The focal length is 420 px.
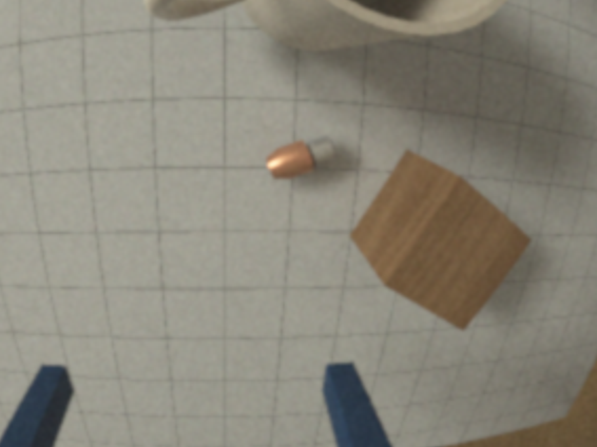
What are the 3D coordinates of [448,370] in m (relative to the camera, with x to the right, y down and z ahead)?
(0.117, 0.108, 0.294)

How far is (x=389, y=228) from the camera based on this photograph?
0.20 meters

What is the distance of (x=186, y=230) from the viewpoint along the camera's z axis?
22.1 centimetres

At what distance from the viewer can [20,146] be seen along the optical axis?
18.7 centimetres

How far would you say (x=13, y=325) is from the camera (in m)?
0.22

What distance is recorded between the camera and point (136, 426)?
26.6cm

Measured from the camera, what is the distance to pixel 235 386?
0.27 m

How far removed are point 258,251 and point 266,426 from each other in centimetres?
14.3

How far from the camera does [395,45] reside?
0.673 ft

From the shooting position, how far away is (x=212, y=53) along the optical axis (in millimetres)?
191

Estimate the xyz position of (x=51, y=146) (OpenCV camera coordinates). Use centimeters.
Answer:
(-12.7, -4.3, 19.1)

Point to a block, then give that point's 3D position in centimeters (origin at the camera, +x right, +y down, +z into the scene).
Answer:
[437,241], at (6.2, 0.7, 18.1)

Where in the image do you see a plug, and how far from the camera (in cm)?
(300, 157), 20.1 cm
